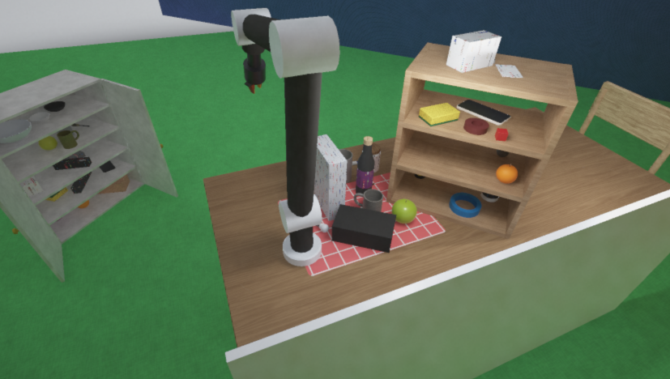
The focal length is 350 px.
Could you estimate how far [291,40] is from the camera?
1.832ft

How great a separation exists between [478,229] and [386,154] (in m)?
0.509

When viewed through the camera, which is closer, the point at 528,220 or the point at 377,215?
the point at 377,215

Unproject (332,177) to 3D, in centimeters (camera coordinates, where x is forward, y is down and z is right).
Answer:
(108.1, -3.6, -0.8)

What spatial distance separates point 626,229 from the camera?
41.60 inches

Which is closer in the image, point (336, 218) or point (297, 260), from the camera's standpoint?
point (297, 260)

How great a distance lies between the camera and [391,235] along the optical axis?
3.486 feet

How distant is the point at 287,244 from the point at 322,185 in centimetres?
22.7

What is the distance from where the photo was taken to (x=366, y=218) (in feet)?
3.661

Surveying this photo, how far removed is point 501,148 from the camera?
3.221 feet

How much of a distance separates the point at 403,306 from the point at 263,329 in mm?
367

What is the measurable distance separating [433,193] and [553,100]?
0.522 meters

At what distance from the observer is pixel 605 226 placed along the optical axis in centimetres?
97.0

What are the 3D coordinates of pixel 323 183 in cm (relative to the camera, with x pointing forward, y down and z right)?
(114.5, -2.0, -3.7)

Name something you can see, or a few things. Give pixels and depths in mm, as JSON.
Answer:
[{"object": "bottle", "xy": [365, 168], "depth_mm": 1210}, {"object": "box", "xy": [472, 51], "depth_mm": 930}, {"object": "phone", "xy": [484, 112], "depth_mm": 1102}]

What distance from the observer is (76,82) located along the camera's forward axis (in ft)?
6.181

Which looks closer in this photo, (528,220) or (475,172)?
(475,172)

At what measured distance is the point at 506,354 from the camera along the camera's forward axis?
1436 mm
